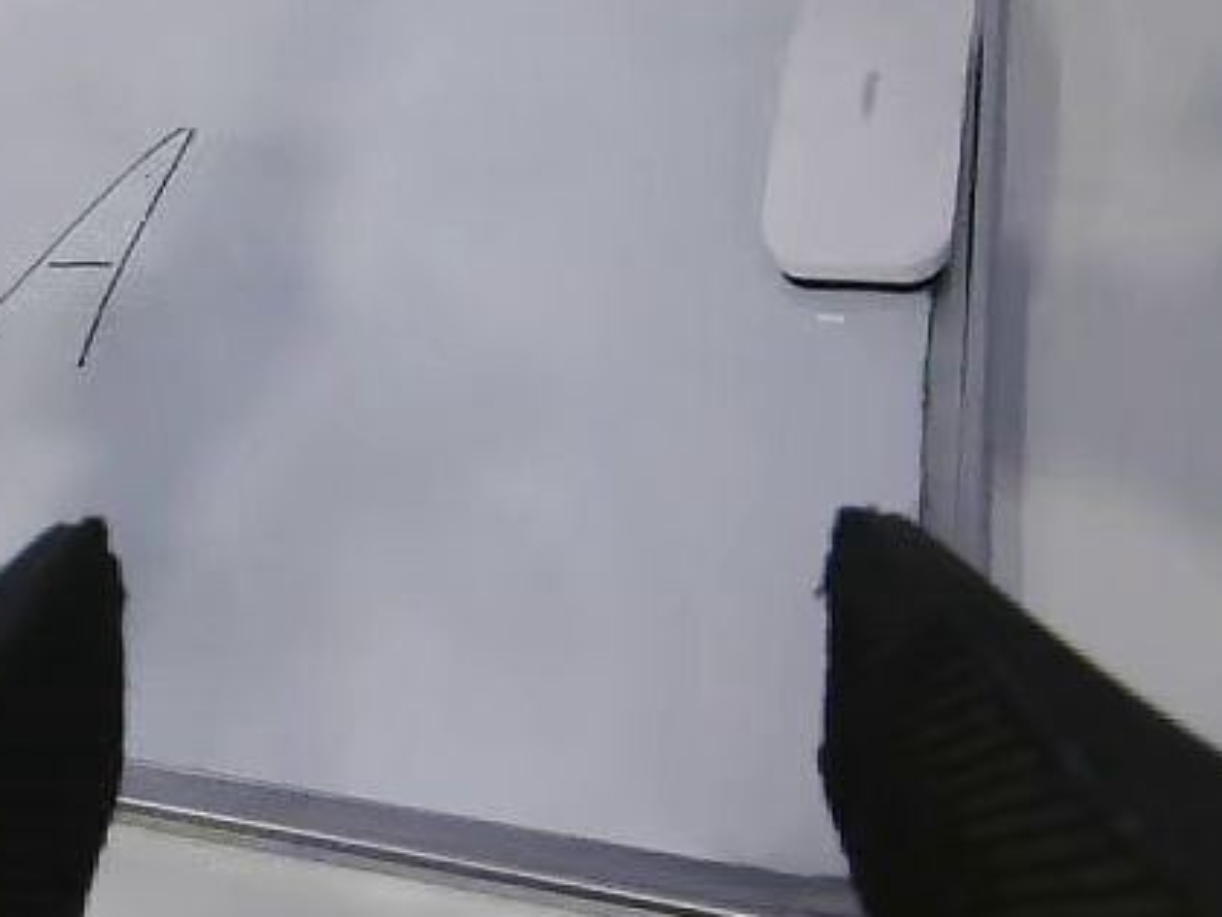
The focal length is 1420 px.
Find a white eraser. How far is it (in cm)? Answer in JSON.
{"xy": [874, 71], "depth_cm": 50.0}
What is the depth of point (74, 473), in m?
0.538
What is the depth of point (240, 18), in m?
0.665
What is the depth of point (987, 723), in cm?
8.8
